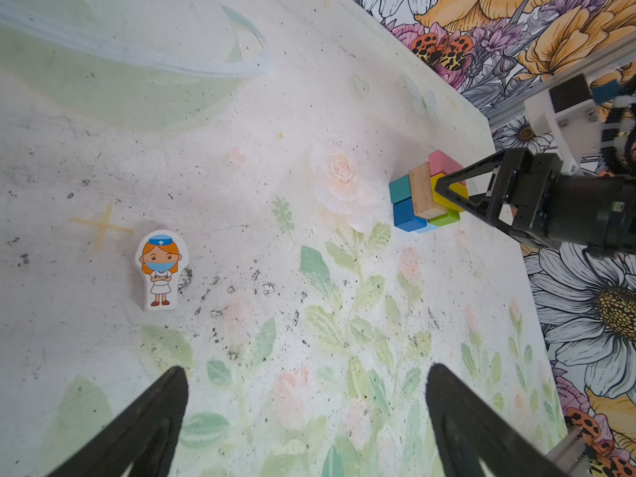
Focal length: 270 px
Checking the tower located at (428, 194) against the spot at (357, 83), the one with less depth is the tower located at (428, 194).
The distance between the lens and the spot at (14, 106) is 15.7 centimeters.
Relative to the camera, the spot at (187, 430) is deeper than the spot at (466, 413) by 10.0 centimeters.
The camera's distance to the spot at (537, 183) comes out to 23.7 centimeters.
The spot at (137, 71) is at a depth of 20.6 centimeters.
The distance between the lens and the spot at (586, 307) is 61.8 centimeters.
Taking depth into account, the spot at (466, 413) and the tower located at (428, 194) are 29.0 centimeters apart.
